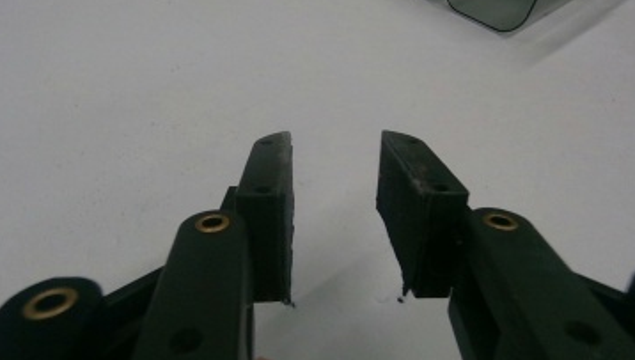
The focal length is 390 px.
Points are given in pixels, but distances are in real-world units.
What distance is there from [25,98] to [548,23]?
1.070ft

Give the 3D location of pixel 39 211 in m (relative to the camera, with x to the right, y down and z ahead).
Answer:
(-0.098, 0.011, 0.134)

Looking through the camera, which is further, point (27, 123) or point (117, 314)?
point (27, 123)

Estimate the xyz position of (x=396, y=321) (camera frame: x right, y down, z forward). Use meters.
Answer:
(0.025, 0.045, 0.122)

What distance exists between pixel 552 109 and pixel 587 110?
0.070ft

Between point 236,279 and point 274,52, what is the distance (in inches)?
7.11

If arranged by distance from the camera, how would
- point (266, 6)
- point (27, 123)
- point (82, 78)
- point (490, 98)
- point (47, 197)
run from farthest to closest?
1. point (266, 6)
2. point (490, 98)
3. point (82, 78)
4. point (27, 123)
5. point (47, 197)

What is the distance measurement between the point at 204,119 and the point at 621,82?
245 mm

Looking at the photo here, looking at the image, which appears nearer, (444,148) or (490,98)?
(444,148)

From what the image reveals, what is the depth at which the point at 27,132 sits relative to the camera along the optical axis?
159 millimetres

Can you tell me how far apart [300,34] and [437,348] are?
0.620ft

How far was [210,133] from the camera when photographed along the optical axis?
0.556 ft

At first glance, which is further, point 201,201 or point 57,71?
point 57,71

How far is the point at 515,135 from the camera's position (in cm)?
19.0

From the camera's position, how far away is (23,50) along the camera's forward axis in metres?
0.197

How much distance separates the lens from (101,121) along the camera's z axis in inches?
6.61

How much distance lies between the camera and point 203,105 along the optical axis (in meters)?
0.182

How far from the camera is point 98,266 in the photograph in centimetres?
12.3

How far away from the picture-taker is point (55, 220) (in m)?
0.133

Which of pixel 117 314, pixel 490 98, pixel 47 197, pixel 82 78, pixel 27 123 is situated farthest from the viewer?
pixel 490 98

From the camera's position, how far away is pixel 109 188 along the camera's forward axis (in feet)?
0.473

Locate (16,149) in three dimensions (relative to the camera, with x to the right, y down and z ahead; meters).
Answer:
(-0.120, -0.012, 0.152)

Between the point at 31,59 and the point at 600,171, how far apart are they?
0.925ft
